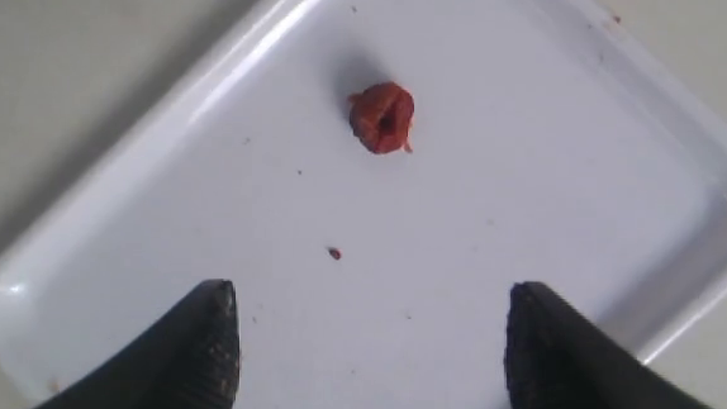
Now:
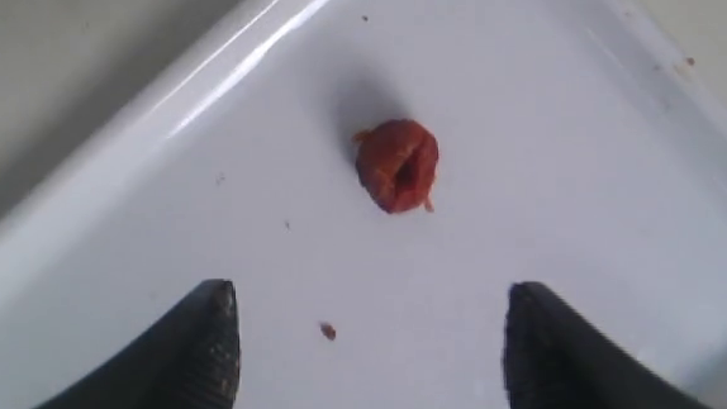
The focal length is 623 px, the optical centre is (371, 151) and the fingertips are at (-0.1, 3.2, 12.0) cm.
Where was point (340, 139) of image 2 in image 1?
[337, 101]
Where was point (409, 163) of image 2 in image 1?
[389, 114]
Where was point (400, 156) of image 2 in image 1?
[381, 108]
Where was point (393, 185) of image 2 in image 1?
[376, 131]
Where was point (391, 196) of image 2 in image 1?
[376, 140]
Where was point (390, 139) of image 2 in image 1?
[375, 98]
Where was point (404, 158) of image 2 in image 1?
[384, 110]
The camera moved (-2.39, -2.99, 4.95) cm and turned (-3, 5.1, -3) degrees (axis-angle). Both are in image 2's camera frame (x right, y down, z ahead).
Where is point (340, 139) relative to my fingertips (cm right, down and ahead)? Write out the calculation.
Same point in image 1: (337, 101)
Lens distortion: small
Corrected for the turn = (337, 101) rotated by (3, -5.1, 3) degrees = (284, 64)
Parallax in y = 64 - 139 = -75 px
Pixels from centre = 64 - 151 = -87 px
Depth = (focal length × move down - pixels from centre × move ahead) / parallax = (623 × (-2.99) - (-87) × 4.95) / (-75) = (-1862.77 - (-430.65)) / (-75) = -1432.12 / (-75) = 19.1 cm
Right of the camera = (x - centre x) × depth / focal length = (340 - 371) × 19.1 / 623 = -1.0 cm
Down from the camera = (y - centre y) × depth / focal length = (139 - 151) × 19.1 / 623 = -0.4 cm
From the fingertips = (right, down, depth) - fingertips = (-1.0, -0.4, 19.1) - (-0.1, 3.2, 12.0) = (-0.9, -3.6, 7.1) cm
Would closing now pinch that exact spot? no
